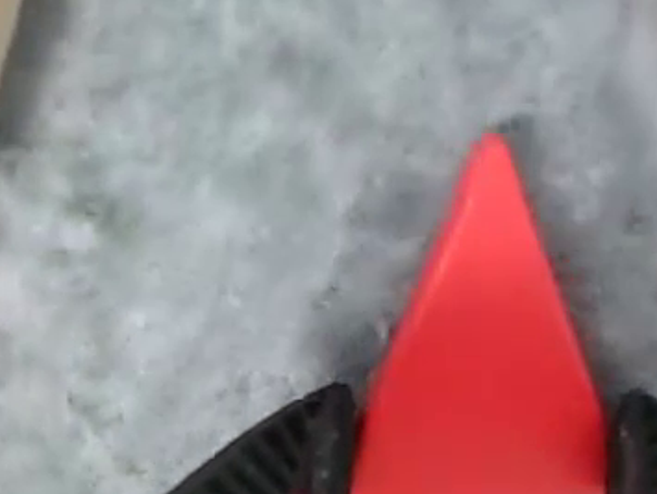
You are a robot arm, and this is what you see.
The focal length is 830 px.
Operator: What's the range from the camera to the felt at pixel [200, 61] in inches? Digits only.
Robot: 4.3
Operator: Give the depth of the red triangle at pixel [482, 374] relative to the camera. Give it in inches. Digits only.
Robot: 4.3
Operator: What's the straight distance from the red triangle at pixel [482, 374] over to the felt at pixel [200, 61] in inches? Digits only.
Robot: 2.1
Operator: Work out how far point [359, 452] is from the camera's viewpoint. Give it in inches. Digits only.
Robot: 4.6
